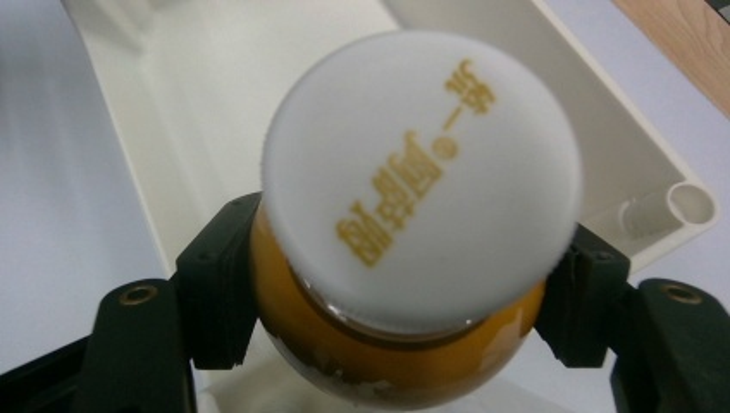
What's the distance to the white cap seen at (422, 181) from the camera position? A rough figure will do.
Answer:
5 centimeters
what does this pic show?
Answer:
A black two-fingered gripper has an orange-brown bottle with a white cap between its fingers, above an off-white tray.
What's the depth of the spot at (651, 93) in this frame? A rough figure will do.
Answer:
25 centimeters
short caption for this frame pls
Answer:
Gripper holding a white-capped bottle
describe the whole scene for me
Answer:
The view looks down on a round orange-brown bottle whose white cap has gold Chinese characters printed on it. Black gripper fingers are on either side of the bottle, and an off-white plastic tray is behind it. The tray sits on a pale surface, with a bit of wood-look surface in the top right corner.
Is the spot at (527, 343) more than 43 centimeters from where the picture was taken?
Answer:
No
